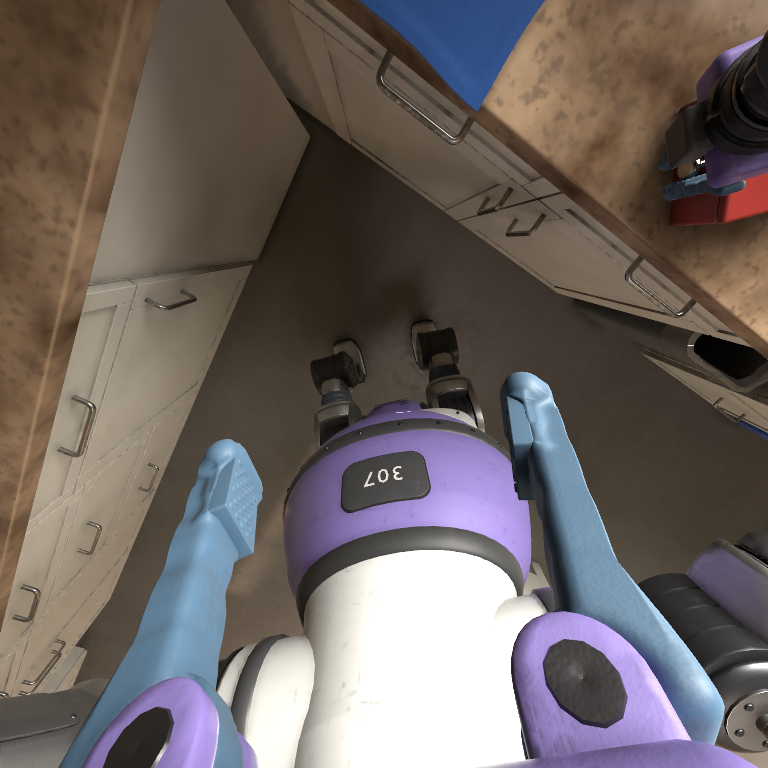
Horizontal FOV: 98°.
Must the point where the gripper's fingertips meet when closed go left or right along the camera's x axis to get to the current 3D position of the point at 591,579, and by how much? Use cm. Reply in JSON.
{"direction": "right", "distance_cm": 3.9}

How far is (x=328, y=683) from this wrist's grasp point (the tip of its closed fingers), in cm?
27.5

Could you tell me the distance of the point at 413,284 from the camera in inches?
51.59

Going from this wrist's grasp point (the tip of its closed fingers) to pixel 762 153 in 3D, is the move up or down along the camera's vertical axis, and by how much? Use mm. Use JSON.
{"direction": "up", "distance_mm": 188}

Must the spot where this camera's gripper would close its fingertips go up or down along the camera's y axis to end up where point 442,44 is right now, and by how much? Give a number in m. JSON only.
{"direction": "up", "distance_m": 0.360}

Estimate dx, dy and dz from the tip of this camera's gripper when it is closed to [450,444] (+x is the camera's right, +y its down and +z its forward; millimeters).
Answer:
(100, 67, 344)

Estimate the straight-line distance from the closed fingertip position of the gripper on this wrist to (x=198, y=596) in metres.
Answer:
0.07

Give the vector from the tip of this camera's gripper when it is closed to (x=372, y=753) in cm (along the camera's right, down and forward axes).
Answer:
(-0.4, 24.0, 9.8)

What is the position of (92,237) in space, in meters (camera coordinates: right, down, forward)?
(-0.367, -0.185, 0.415)

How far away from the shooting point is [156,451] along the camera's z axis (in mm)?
1261

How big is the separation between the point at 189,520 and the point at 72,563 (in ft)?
4.67

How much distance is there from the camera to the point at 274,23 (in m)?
0.61

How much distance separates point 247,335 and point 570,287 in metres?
1.22

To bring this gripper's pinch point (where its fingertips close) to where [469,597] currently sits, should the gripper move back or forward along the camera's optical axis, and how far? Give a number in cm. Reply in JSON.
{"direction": "forward", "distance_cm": 17.9}

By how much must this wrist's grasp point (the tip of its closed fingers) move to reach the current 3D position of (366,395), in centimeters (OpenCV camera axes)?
(-7.6, 3.1, 136.5)

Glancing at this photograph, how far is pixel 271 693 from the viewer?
0.29m

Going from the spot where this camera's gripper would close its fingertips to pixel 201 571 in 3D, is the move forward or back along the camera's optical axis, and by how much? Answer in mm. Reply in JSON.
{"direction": "back", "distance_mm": 52}

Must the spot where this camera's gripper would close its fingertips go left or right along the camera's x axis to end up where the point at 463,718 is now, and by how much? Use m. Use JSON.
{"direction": "right", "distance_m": 0.061}

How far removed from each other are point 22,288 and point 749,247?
0.92 meters

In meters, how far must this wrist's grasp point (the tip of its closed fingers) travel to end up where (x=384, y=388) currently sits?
1.35
